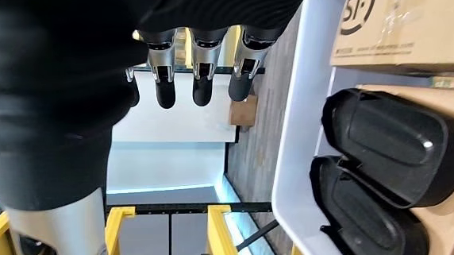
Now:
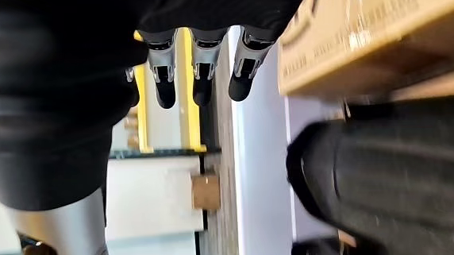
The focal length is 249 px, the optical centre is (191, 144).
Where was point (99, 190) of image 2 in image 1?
on the gripper
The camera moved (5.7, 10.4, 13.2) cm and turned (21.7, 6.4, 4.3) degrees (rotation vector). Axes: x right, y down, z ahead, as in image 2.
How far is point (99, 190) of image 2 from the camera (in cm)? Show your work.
Same point in image 1: it moves with the camera, so can't triangulate
Depth ≈ 7.3 cm
